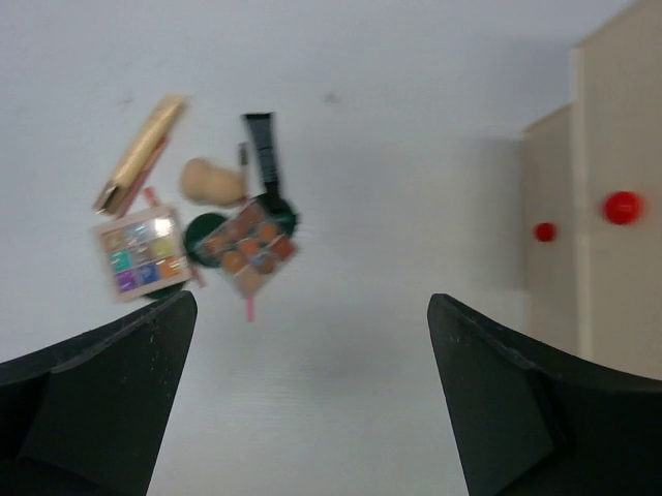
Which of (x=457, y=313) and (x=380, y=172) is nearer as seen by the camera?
(x=457, y=313)

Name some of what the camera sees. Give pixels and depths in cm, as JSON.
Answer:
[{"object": "pink pencil", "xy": [248, 306], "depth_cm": 37.4}, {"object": "tan flat case", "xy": [140, 153], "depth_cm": 36.2}, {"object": "dark green compact", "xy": [207, 229], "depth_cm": 37.0}, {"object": "beige sponge", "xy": [212, 181], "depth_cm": 35.4}, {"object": "colourful palette", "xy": [140, 256], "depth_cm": 36.3}, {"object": "black tube", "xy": [263, 151], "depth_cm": 37.9}]

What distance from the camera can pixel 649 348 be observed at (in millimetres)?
225

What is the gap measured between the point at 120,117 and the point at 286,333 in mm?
249

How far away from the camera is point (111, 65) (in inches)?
14.32

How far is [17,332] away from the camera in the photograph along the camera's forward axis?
1.144ft

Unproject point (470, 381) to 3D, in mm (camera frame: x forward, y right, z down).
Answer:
(109, 39, 34)

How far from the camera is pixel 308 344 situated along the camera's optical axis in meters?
0.380

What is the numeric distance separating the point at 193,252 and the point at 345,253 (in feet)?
0.462

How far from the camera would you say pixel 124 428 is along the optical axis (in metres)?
0.099

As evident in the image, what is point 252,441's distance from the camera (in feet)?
1.217

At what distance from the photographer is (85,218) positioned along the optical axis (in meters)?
0.358

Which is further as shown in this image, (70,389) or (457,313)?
(457,313)

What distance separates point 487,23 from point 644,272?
12.16 inches

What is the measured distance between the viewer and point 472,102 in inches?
16.03

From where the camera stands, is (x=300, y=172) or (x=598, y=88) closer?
(x=598, y=88)

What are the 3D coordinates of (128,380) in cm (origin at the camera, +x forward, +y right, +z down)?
(10.1, -5.0, 3.2)

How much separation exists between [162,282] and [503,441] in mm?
334
